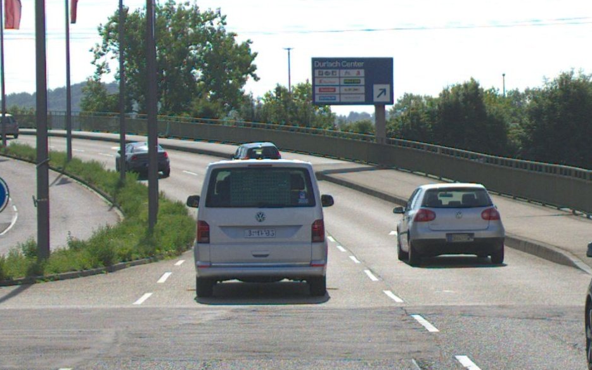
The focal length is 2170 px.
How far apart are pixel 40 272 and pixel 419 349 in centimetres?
1573

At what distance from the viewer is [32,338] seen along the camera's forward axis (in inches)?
826

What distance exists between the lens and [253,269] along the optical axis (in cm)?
2943

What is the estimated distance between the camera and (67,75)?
3750cm

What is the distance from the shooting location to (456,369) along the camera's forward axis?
17.6m

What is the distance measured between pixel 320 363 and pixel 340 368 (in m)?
0.31

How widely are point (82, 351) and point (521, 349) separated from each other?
3.92m

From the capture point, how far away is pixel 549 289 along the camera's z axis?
94.7 ft

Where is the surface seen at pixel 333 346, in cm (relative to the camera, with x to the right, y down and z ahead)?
(35, 148, 2000)

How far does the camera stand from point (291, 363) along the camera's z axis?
1817cm

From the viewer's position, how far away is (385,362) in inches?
730

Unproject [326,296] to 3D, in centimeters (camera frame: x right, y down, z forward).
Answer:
(38, 140, 2747)

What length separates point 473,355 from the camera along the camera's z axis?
19.1 m

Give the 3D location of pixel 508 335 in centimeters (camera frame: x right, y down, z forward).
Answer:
(208, 147, 2122)

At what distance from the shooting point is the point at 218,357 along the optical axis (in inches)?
744
